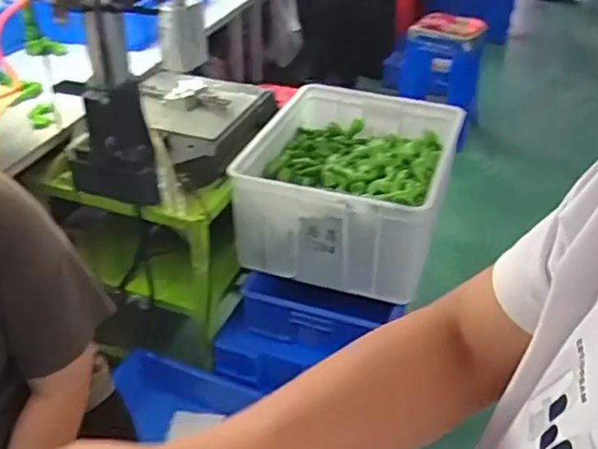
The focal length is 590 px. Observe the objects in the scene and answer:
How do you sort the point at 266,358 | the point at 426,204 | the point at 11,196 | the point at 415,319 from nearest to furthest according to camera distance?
the point at 415,319, the point at 11,196, the point at 426,204, the point at 266,358

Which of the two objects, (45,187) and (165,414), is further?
(165,414)

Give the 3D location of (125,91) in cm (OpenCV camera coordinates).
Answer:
(-38.7, -29.6, 132.2)

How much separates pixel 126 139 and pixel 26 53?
0.694m

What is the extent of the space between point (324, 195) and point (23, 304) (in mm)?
706

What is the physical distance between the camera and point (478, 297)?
425 mm

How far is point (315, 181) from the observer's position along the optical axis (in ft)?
5.231

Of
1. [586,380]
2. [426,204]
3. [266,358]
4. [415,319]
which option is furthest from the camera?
[266,358]

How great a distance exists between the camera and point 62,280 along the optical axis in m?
0.872

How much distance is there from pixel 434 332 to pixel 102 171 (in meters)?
1.178

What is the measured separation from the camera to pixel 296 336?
1.548 meters

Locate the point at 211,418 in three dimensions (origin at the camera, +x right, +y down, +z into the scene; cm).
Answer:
(-25.1, 55.8, 170.4)

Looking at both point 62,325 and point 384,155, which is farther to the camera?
point 384,155

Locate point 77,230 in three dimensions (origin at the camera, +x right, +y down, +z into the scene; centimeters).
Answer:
(-78.3, 2.2, 209.6)

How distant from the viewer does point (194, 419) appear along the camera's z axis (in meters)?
1.676

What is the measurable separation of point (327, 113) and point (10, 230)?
1.265 meters

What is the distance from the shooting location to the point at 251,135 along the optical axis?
1.674 meters

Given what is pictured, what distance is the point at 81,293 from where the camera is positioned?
89.3 centimetres

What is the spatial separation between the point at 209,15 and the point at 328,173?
1106mm

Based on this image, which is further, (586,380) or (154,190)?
(154,190)

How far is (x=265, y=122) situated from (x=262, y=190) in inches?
14.71

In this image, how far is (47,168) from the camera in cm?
146.5

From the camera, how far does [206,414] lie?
5.558 feet
